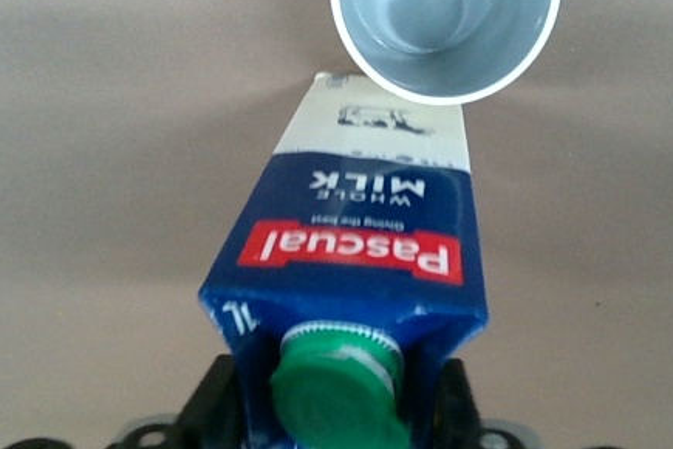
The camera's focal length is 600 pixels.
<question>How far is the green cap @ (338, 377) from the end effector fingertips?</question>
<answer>4.2 cm.</answer>
